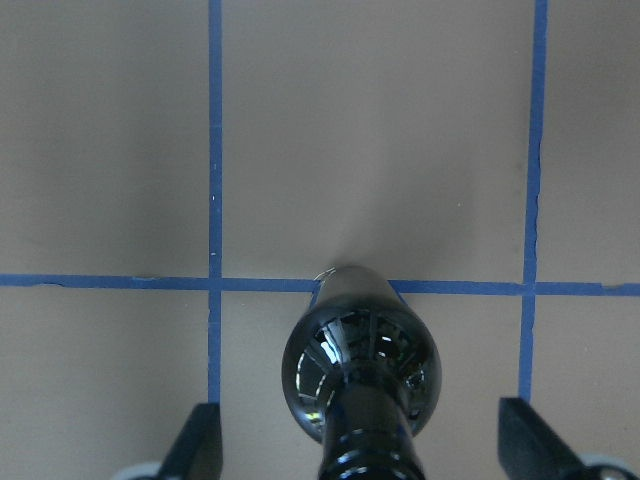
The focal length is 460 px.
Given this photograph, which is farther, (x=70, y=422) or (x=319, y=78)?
(x=70, y=422)

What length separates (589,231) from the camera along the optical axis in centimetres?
35.0

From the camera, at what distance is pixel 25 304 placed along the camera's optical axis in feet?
1.22

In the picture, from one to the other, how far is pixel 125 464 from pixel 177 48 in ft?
1.10

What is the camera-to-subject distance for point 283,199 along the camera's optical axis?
1.174ft

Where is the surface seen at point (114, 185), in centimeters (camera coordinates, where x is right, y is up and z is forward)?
(-16.6, 4.1, 36.3)

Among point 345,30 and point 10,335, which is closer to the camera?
point 345,30

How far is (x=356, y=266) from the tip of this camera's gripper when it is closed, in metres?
0.20

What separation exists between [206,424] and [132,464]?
304mm

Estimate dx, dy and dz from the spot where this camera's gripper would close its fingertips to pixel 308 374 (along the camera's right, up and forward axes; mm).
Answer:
(-18, 1, 40)

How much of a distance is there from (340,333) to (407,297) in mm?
167

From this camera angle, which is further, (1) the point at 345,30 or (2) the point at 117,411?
(2) the point at 117,411

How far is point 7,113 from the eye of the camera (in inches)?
14.28

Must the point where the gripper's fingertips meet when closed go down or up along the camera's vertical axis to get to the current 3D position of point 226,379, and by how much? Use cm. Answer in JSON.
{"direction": "down", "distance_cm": 5.3}

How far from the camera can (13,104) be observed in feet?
1.19

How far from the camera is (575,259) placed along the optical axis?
0.35 meters

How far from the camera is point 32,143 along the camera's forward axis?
1.192 feet

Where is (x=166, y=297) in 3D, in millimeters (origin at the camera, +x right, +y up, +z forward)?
(-126, -48, 366)

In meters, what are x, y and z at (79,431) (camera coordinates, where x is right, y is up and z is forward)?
(-0.201, -0.158, 0.375)

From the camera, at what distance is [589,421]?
0.36 meters

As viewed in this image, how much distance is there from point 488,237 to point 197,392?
0.849ft

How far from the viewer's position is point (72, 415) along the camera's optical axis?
1.229ft

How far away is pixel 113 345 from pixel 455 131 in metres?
0.32

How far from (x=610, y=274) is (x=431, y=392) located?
227mm

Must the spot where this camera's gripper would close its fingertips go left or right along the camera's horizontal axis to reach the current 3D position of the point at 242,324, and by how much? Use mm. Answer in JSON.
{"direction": "left", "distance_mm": 77}
